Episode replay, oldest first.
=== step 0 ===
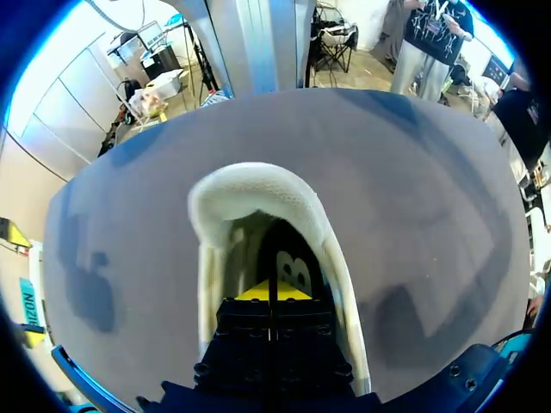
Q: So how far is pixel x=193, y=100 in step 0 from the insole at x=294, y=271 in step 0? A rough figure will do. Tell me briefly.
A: Estimated: 1951 mm.
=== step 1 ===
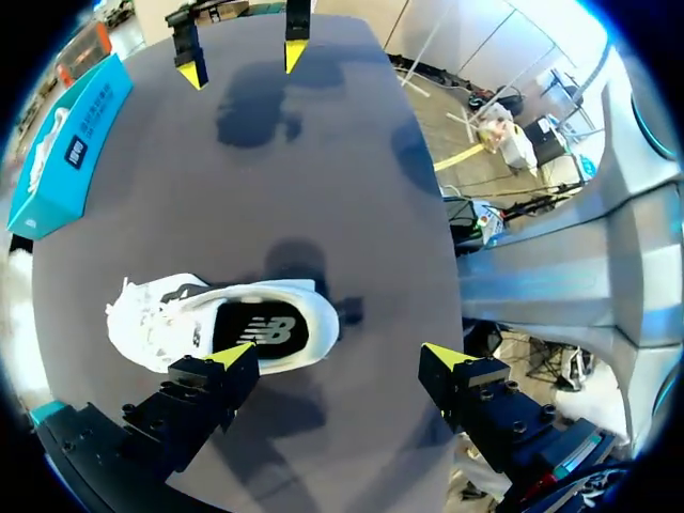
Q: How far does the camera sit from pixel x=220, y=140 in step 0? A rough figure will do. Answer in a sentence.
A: I'd say 212 mm.
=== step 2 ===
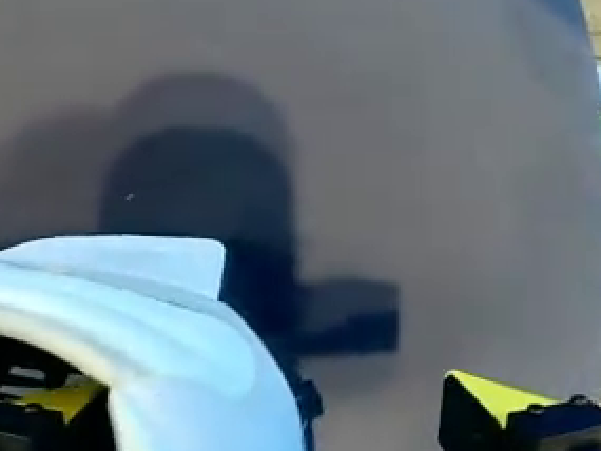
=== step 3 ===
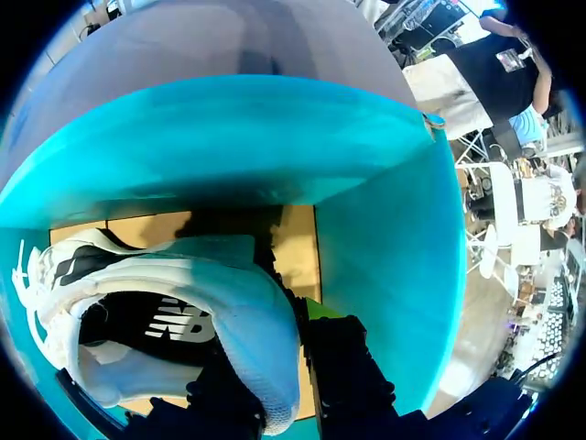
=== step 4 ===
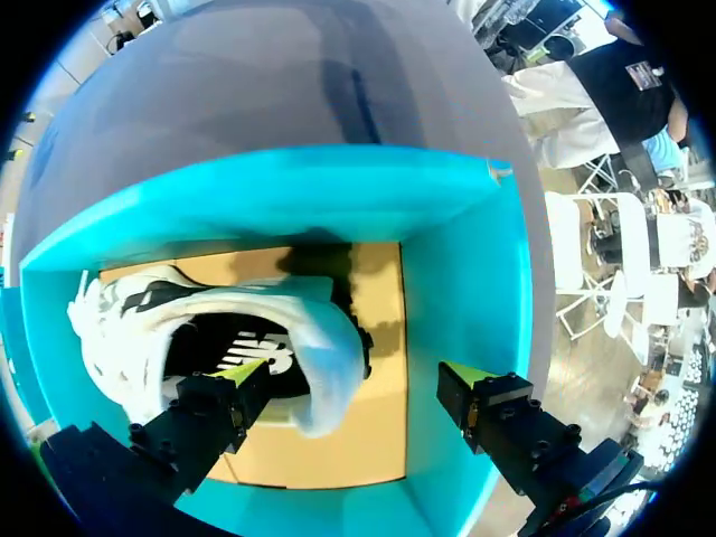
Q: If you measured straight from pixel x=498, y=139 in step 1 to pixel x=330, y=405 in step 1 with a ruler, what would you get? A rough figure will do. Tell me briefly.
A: ~2097 mm
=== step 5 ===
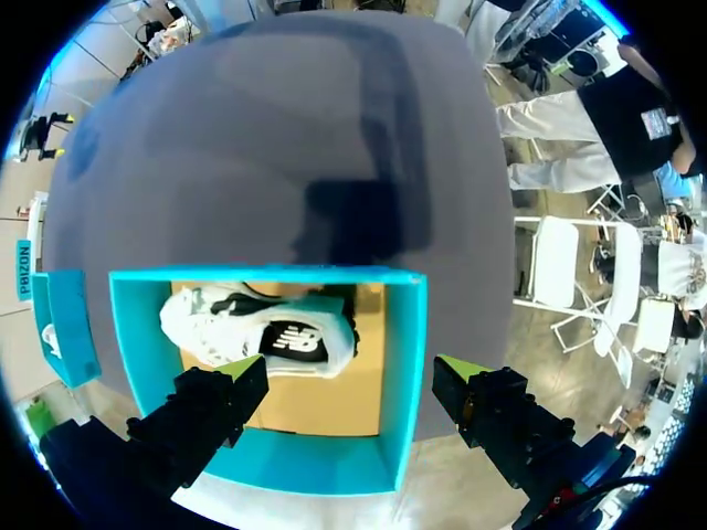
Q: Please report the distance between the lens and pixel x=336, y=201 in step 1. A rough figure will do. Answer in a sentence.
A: Its depth is about 288 mm.
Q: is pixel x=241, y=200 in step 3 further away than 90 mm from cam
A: yes
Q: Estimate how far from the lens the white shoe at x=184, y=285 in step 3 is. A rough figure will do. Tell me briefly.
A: 70 mm.
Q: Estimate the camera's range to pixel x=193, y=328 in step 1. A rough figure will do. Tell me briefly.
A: Somewhere near 157 mm.
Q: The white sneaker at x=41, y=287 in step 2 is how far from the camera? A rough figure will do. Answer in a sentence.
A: That's 72 mm.
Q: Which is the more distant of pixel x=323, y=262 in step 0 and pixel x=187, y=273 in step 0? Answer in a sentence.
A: Pixel x=187, y=273 in step 0, it's more distant.
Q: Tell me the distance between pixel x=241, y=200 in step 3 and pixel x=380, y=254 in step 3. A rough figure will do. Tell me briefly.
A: Just about 95 mm.
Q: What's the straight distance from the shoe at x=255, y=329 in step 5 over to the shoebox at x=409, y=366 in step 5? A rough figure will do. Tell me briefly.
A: About 158 mm, straight-line.
